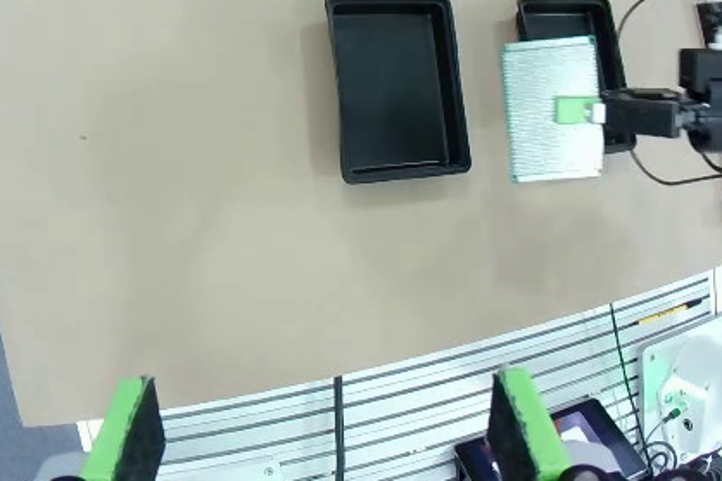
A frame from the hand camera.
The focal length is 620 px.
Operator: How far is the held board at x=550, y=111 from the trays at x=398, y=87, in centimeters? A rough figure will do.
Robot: 19 centimeters
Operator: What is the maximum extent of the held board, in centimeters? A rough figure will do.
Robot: Roughly 12 centimeters.
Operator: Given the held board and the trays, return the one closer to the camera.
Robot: Should be the held board.
